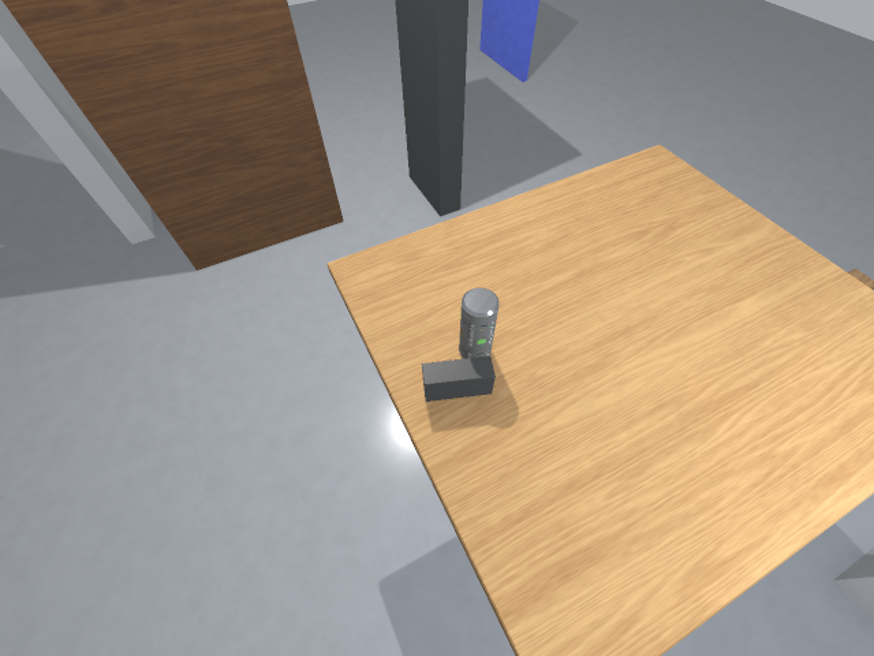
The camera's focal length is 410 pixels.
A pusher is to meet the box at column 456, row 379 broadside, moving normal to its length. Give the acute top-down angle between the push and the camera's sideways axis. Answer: 84°
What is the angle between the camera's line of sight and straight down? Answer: 35°
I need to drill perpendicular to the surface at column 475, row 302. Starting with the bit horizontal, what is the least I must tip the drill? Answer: 89°
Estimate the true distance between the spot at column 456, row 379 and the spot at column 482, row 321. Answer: 9.1 cm
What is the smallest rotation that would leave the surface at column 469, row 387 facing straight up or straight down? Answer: 90°
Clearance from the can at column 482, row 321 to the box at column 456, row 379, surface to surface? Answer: 2.0 cm
